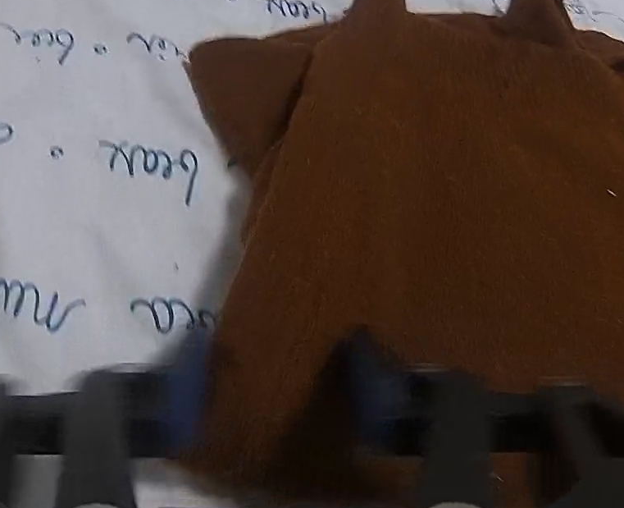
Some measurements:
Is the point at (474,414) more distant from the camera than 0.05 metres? yes
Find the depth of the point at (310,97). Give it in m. The point at (310,97) sits about 0.210 metres away.
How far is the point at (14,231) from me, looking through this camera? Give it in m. Close to 0.175 metres.
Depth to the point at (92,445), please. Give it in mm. The depth is 74 millimetres.
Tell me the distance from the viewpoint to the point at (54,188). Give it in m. Close to 0.190 metres.
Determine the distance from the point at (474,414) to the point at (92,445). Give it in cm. I get 5.6 centimetres.
